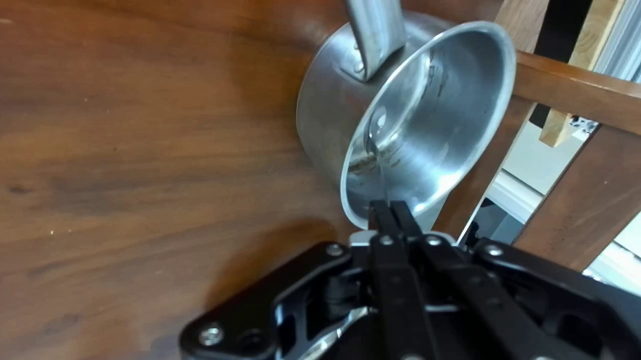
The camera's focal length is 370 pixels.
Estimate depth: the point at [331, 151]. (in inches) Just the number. 8.7
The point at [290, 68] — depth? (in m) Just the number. 0.245
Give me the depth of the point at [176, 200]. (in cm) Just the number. 25.6
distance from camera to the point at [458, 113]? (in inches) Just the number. 11.9
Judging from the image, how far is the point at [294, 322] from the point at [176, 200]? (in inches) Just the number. 7.2
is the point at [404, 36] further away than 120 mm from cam Yes.
